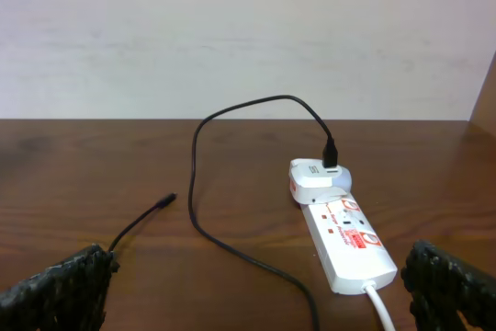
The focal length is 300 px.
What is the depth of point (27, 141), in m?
0.530
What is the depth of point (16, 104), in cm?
56.5
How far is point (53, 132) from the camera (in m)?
0.559
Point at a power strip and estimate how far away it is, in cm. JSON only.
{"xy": [356, 261], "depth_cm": 27.4}
